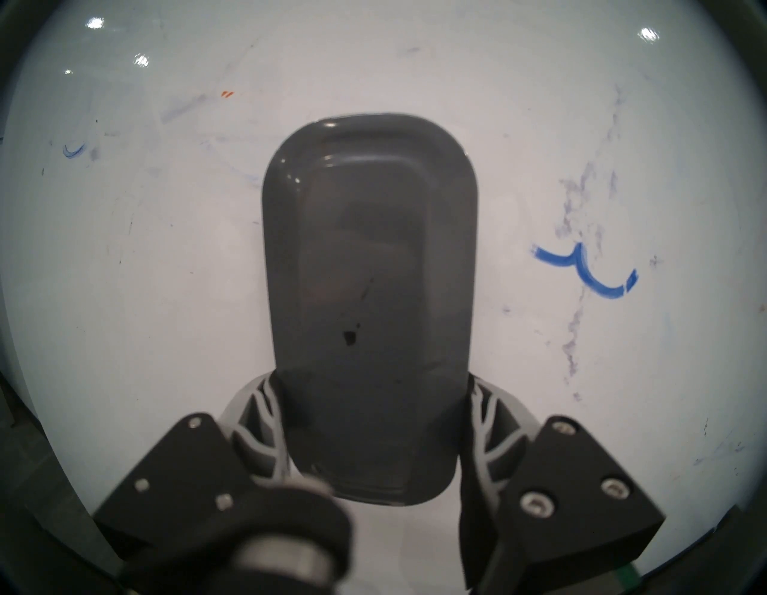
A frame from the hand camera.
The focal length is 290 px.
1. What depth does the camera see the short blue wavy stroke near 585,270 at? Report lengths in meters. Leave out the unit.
0.089
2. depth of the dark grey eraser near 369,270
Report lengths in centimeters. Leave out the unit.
7.7
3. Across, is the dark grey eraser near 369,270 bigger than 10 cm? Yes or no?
No.
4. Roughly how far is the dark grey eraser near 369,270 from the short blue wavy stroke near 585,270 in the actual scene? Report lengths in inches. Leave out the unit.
2.8
